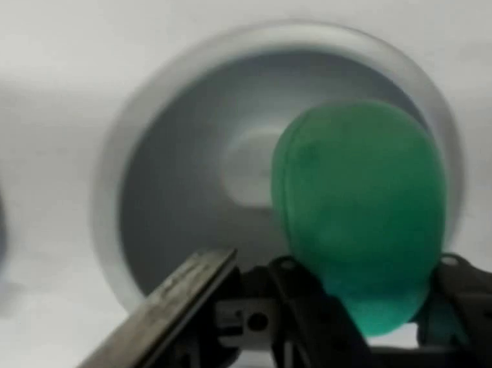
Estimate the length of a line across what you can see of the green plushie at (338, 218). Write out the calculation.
Actual span ≈ 4.6 cm
Edge pixels: (279, 218), (444, 218)
Apparent span = 444 - 279 = 165 px
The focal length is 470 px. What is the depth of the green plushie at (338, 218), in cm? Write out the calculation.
Distance = focal length * actual span / apparent span = 470 * 4.6 / 165 = 13.1 cm
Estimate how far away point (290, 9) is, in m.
0.20
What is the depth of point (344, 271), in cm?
13.0
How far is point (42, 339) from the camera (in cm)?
23.2
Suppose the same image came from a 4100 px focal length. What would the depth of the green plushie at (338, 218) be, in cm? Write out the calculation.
Distance = focal length * actual span / apparent span = 4100 * 4.6 / 165 = 114.3 cm
